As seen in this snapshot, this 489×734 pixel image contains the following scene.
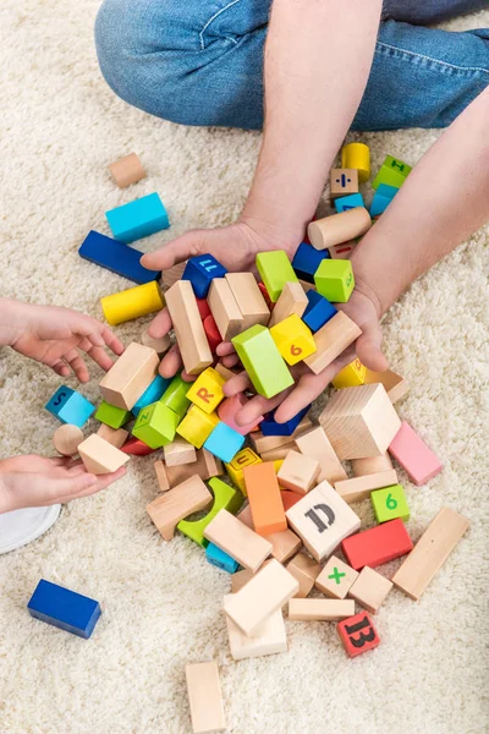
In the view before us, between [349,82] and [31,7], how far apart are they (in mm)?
635

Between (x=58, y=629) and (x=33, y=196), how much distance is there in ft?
2.19

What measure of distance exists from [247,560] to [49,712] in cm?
28

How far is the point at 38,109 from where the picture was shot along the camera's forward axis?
4.30 feet

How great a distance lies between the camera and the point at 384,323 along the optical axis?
1117 mm

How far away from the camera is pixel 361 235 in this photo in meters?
1.15

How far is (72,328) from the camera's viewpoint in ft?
3.36

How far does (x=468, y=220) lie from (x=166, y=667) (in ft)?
2.26

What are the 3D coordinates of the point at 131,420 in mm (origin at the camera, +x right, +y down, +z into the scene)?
(-155, 73, 1075)

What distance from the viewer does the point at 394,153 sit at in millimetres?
1255

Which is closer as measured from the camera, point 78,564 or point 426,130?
point 78,564

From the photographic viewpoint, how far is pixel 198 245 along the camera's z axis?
1.07m

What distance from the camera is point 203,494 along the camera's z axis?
98 cm

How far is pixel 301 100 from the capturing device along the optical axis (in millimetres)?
1103

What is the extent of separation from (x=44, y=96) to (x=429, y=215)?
69 cm

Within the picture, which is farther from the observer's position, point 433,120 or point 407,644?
point 433,120

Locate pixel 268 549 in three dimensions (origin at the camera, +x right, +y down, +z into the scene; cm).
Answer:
(3, 21, 92)

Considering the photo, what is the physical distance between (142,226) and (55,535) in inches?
18.6

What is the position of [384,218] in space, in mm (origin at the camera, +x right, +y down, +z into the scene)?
(193, -205, 1084)

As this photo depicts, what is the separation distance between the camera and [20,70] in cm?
134

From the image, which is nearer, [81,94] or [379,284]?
[379,284]
